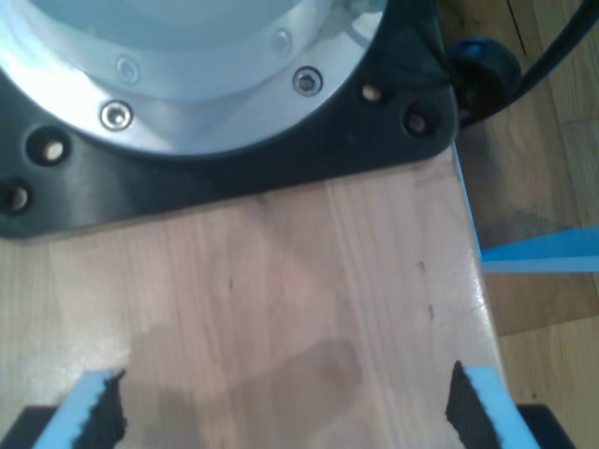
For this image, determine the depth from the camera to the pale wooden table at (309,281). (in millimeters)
174 mm
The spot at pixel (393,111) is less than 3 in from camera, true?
No
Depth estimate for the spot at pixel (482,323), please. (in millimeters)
178 mm
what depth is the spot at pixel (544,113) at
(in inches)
43.7 in
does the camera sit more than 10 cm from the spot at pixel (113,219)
Yes
